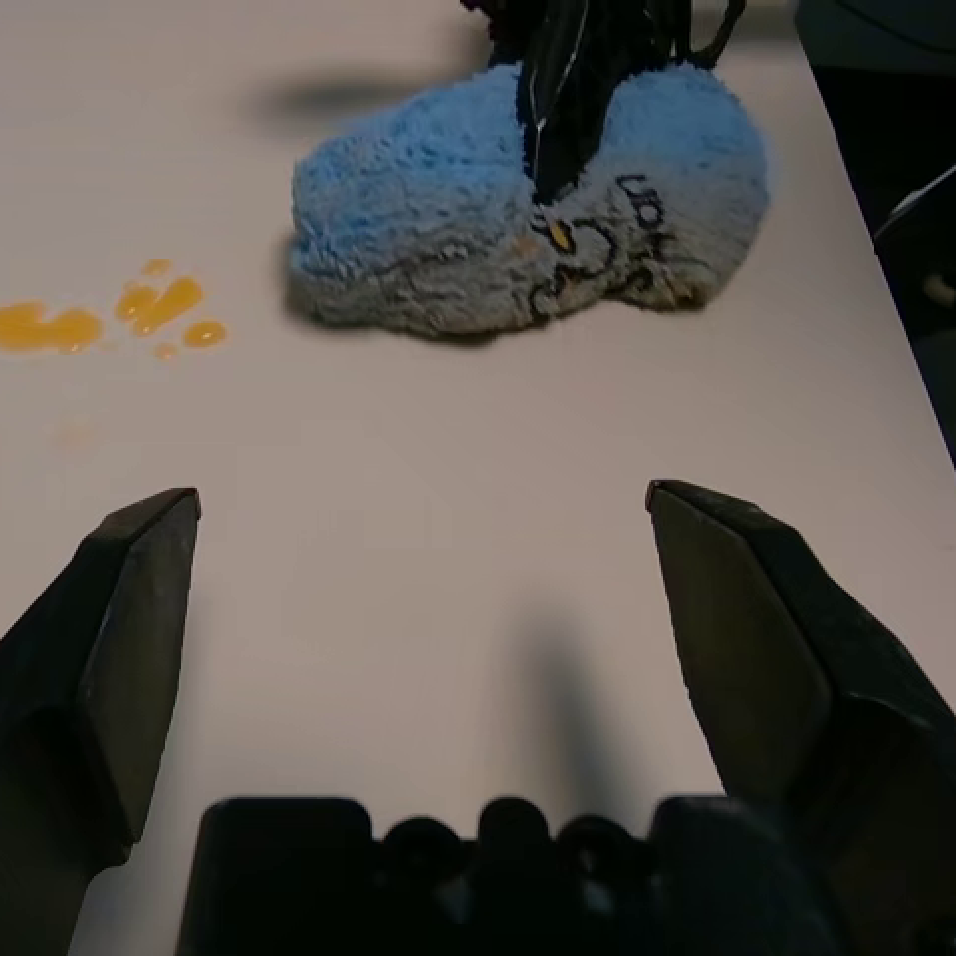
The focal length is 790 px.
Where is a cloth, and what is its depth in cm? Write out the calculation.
Position in the image: (425, 238)
Opposite edges: (296, 223), (765, 166)
Apparent span = √((765 - 296)² + (223 - 166)²) = 472 px
Physical span ≈ 14.1 cm
Depth = focal length × physical span / apparent span = 790 × 14.1 / 472 = 23.6 cm
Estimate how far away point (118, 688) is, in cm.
8.4
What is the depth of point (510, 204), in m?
0.217
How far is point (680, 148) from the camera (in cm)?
22.9
